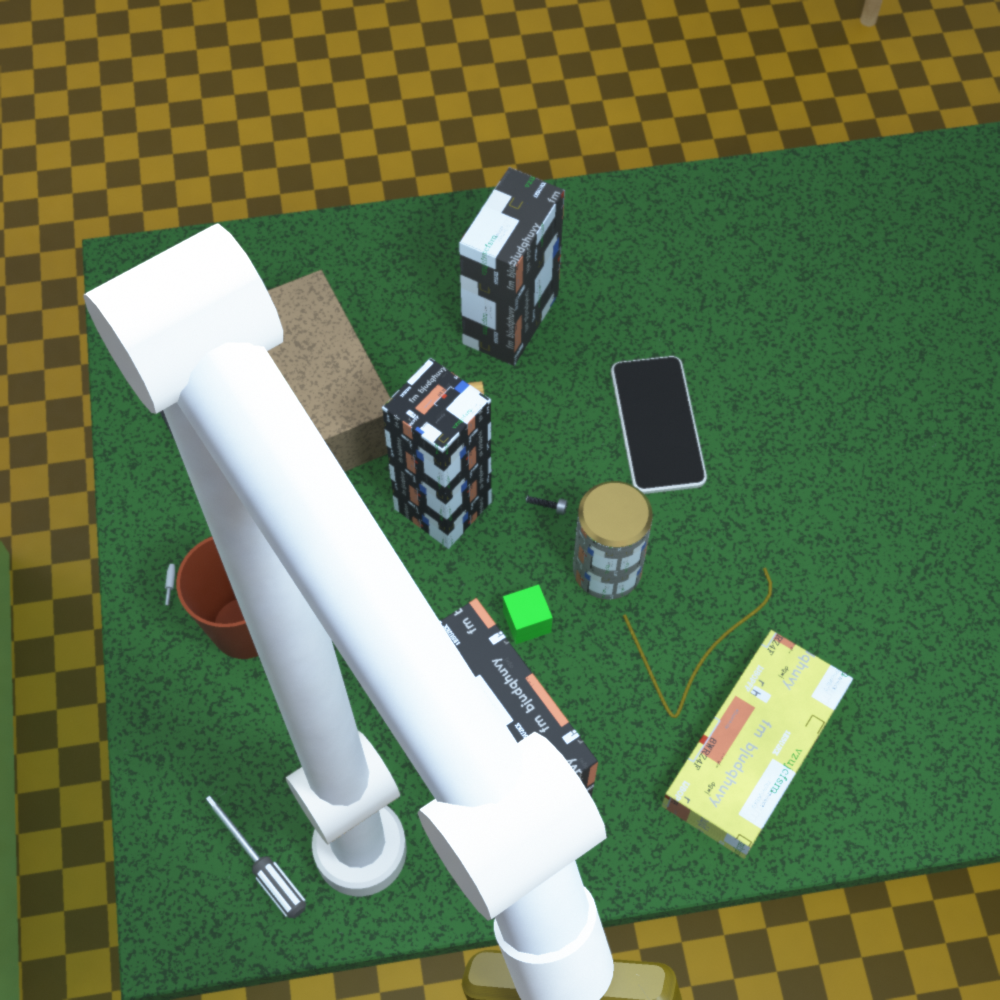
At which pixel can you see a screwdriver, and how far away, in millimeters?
(266,870), 1362 millimeters

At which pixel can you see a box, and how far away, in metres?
[511, 265], 1.470 metres

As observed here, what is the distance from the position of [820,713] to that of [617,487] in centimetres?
26.9

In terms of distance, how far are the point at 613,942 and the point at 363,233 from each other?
97.4 cm

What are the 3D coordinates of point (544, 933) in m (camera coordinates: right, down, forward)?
(0.021, 0.208, 0.760)

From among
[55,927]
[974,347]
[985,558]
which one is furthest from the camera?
[55,927]

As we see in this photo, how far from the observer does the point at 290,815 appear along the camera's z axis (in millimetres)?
1404

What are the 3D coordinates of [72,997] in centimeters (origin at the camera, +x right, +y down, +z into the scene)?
(-54.4, 63.3, 202.0)

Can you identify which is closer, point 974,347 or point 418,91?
point 974,347

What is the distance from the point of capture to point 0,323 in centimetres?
249.4

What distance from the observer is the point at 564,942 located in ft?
2.522

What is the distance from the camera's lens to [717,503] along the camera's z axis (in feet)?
5.082

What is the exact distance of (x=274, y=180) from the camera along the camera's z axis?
262.7 cm

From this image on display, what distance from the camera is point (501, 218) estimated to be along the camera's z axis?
1493 millimetres

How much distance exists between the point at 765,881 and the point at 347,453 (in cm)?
55.6

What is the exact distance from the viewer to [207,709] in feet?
4.756

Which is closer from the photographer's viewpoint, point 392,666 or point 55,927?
point 392,666

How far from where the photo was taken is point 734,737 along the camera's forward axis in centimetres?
139.8

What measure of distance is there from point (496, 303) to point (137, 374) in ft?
2.878
